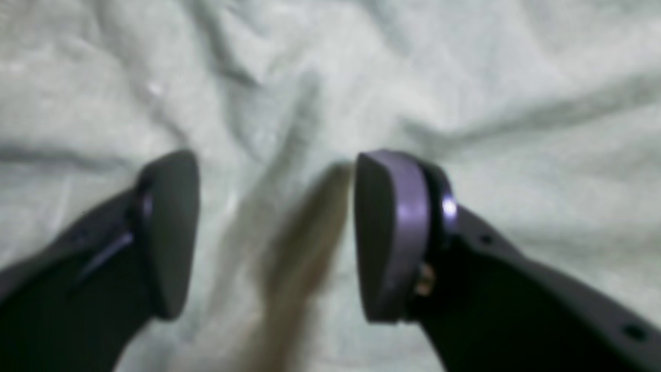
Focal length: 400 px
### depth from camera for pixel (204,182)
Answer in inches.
5.0

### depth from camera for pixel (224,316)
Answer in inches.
5.2

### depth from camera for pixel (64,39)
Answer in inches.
4.5

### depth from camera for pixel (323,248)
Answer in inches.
5.4

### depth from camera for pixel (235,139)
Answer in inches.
5.0

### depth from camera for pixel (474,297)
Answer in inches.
3.2

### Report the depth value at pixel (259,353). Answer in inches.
5.4

